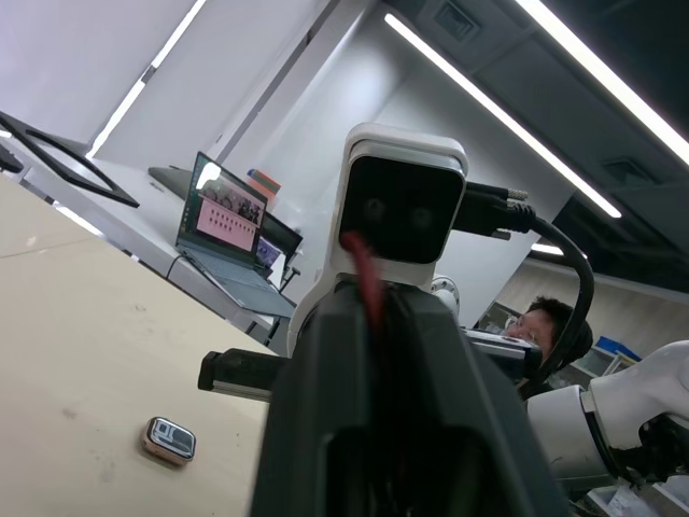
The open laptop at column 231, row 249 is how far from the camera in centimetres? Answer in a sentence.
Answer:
From where the picture was taken, the open laptop at column 231, row 249 is about 111.3 cm away.
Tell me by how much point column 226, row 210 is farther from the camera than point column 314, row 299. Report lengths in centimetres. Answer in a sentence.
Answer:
The distance from the camera to point column 226, row 210 minus the distance to point column 314, row 299 comes out to 93.8 cm.
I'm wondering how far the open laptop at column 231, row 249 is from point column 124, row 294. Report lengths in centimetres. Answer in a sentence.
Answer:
The Euclidean distance from point column 124, row 294 to the open laptop at column 231, row 249 measures 60.3 cm.
